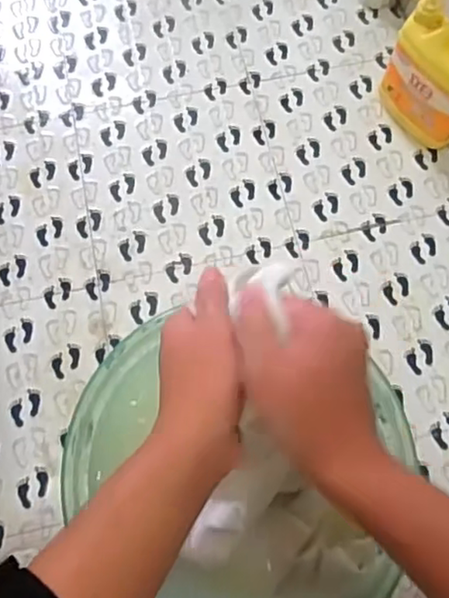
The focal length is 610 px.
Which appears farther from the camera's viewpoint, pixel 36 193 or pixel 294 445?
pixel 36 193

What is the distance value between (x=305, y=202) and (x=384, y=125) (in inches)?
7.68

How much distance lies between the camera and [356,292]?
898 millimetres

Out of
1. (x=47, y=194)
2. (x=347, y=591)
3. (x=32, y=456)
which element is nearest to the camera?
(x=347, y=591)

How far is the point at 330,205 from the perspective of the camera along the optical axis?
93.8 centimetres

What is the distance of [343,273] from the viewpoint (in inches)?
35.62

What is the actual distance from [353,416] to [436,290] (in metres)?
0.584

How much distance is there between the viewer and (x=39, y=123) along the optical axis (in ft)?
3.204

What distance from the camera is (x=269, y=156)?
3.141ft

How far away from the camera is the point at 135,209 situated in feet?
3.061

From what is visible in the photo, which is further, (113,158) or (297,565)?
(113,158)

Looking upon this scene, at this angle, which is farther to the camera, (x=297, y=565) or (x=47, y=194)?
(x=47, y=194)

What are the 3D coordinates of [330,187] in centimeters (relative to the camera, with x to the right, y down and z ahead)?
(16.5, -17.5, 94.3)

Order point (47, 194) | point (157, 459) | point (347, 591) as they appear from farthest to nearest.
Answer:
point (47, 194), point (347, 591), point (157, 459)

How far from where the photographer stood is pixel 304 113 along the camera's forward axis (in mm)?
982

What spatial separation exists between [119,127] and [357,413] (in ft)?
2.422

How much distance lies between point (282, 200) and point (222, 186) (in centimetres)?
9.5

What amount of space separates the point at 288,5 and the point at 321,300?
1.791ft

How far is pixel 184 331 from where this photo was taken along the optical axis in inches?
16.03

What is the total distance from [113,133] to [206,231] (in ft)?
0.754

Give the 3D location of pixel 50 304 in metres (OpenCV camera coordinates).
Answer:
(-0.251, 0.005, 0.891)

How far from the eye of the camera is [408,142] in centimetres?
97.5

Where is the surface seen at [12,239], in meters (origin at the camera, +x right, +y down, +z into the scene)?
(-0.320, -0.092, 0.921)
